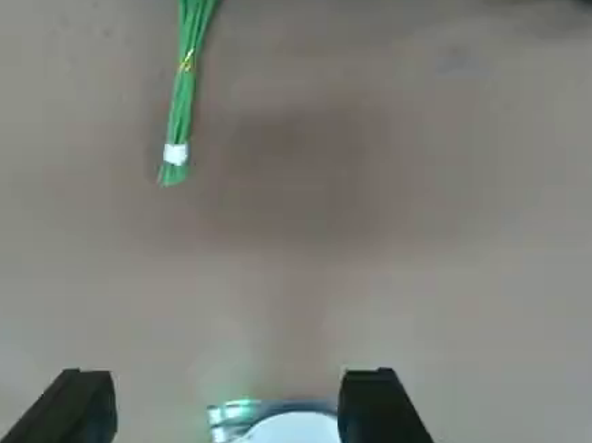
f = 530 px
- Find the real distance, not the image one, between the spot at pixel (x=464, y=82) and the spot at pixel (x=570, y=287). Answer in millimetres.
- That's roughly 258 mm.
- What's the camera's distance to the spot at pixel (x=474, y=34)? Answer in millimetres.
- 399 mm, roughly.
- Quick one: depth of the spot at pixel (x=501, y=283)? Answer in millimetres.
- Somewhere near 534 mm.
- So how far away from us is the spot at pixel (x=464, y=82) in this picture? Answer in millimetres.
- 419 mm from the camera.
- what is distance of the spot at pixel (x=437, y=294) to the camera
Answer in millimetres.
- Its depth is about 535 mm.
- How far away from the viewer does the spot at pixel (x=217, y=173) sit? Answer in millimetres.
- Its depth is about 454 mm.
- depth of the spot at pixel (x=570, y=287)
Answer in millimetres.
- It's 542 mm away.
